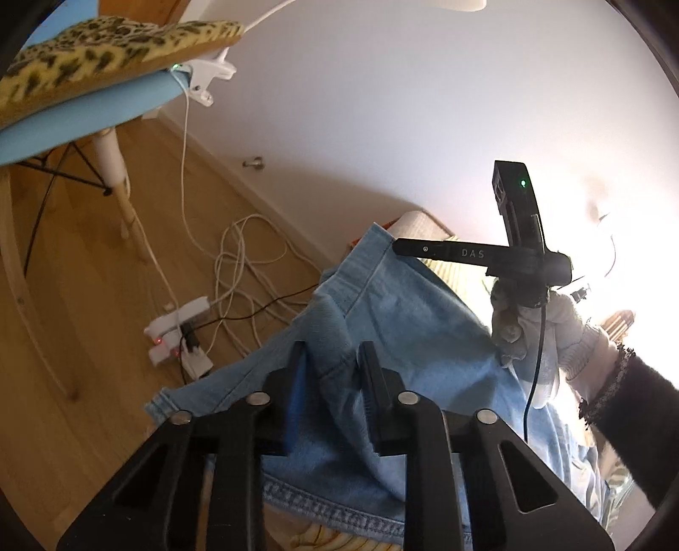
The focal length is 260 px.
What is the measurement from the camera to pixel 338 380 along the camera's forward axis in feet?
0.38

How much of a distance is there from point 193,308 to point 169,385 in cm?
14.5

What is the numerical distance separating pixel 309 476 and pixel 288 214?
2.432 feet

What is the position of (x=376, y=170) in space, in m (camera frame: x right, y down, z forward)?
(0.103, -0.278, 0.600)

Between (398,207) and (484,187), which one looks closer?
(484,187)

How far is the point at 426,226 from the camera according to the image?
46.0 centimetres

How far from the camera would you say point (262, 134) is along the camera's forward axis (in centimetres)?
65.6

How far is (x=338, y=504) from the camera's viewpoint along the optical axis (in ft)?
0.29

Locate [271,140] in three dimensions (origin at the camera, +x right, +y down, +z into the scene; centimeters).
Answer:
(-18.4, -41.0, 65.9)

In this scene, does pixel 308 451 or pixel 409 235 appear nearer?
pixel 308 451

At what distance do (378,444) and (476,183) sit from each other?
24.28 inches

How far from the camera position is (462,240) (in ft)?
1.96

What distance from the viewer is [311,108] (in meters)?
0.57

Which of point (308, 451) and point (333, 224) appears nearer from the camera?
point (308, 451)

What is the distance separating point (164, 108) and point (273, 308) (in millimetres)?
975

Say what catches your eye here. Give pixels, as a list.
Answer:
- light blue denim pants (407,321)

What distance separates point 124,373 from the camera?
0.31 m

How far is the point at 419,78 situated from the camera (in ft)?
1.42
